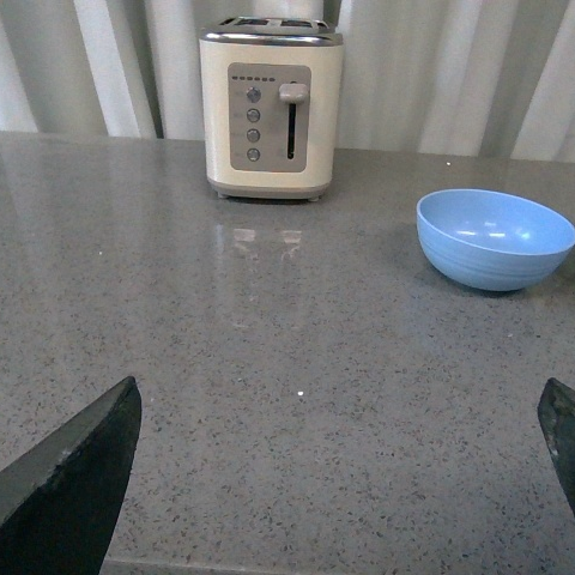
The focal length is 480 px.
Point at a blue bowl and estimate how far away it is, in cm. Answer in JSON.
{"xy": [519, 236], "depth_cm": 45.2}
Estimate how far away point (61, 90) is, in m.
0.782
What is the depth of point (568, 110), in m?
0.726
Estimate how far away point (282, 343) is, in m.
0.346
